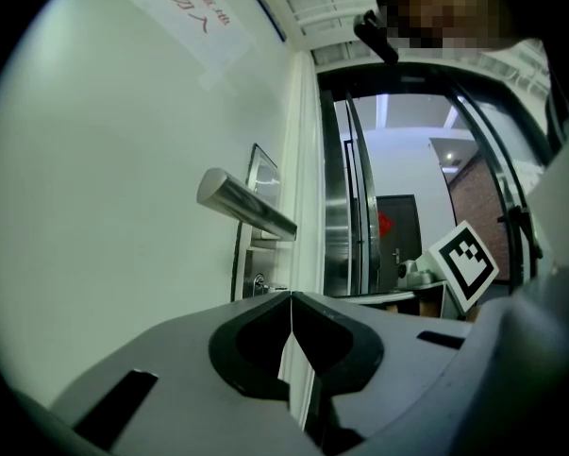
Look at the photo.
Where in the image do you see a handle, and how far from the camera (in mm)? column 247, row 205, 88 millimetres
